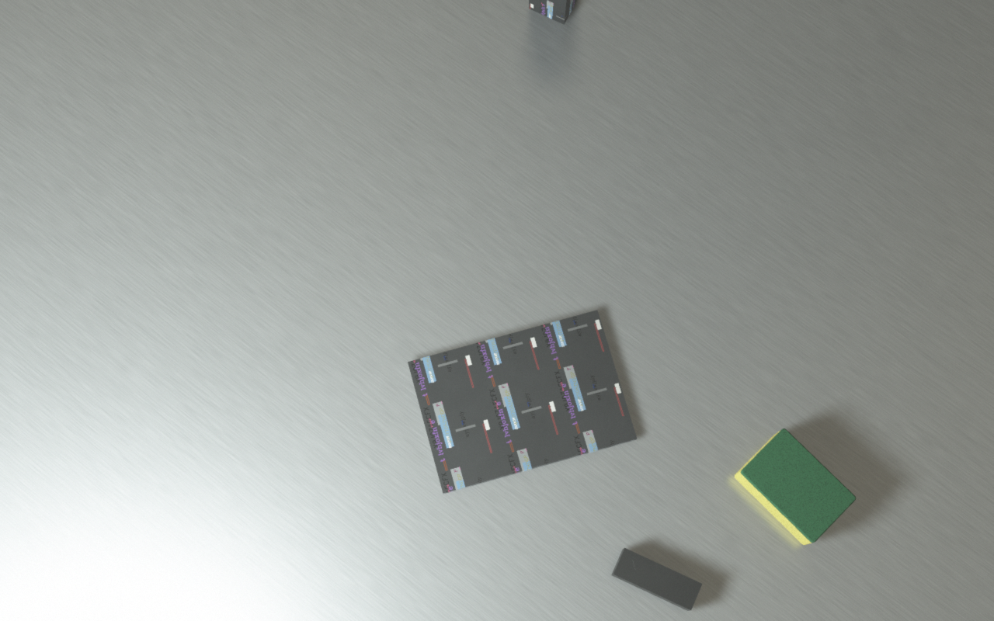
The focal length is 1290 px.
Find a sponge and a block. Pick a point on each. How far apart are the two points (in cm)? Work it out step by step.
Sponge: at (795, 487), depth ≈ 121.4 cm
Block: at (656, 579), depth ≈ 121.0 cm
Offset across the image ≈ 15.7 cm
Depth offset = 121.4 - 121.0 = 0.4 cm
Distance = √(offset across the image² + depth offset²) = √(15.7² + 0.4²) = 15.7 cm
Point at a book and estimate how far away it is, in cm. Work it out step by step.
Pixel: (521, 401)
Edges: (426, 427), (616, 374)
Size in the image = √((616 - 426)² + (427 - 374)²) = 197 px
True size ≈ 19.6 cm
Depth = focal length · true size / size in the image = 1290 · 19.6 / 197 = 128.3 cm
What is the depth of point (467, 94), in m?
1.355
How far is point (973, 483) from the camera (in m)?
1.255
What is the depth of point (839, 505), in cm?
121.0
